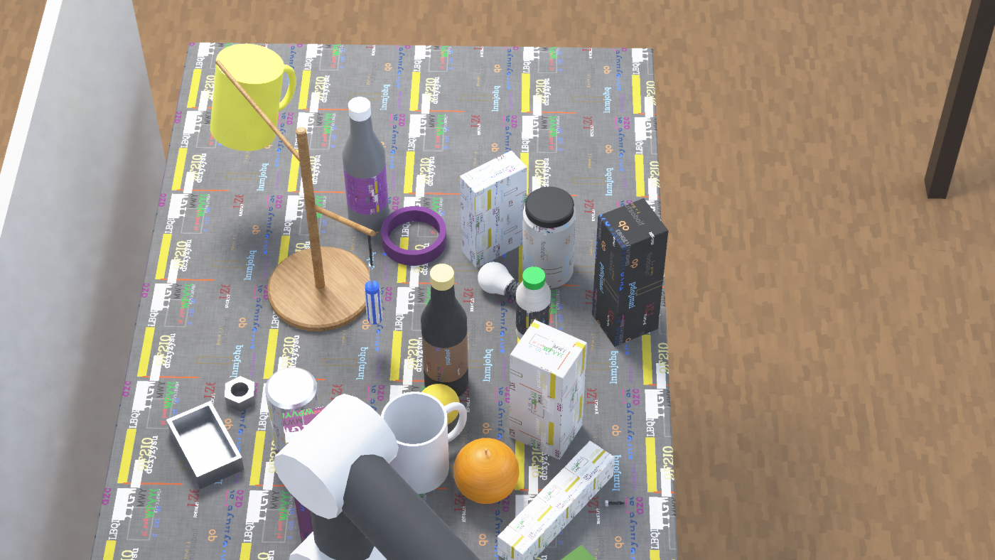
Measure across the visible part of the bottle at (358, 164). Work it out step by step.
Physical span ≈ 5.8 cm
Opposite edges: (343, 166), (385, 163)
Apparent span = √((385 - 343)² + (166 - 163)²) = 42 px
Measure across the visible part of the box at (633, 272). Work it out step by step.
Physical span ≈ 9.2 cm
Opposite edges: (595, 270), (663, 274)
Apparent span = √((663 - 595)² + (274 - 270)²) = 68 px
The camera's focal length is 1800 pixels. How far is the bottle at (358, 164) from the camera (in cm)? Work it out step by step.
Distance = focal length · physical span / apparent span = 1800 · 5.8 / 42 = 248.6 cm
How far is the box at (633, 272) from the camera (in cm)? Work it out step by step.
Distance = focal length · physical span / apparent span = 1800 · 9.2 / 68 = 243.5 cm
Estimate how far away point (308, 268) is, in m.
2.55
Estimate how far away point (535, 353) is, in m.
2.25
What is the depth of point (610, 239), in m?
2.35
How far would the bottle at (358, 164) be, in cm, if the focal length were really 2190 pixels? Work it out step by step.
Distance = focal length · physical span / apparent span = 2190 · 5.8 / 42 = 302.4 cm
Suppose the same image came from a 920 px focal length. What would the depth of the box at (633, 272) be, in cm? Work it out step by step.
Distance = focal length · physical span / apparent span = 920 · 9.2 / 68 = 124.5 cm
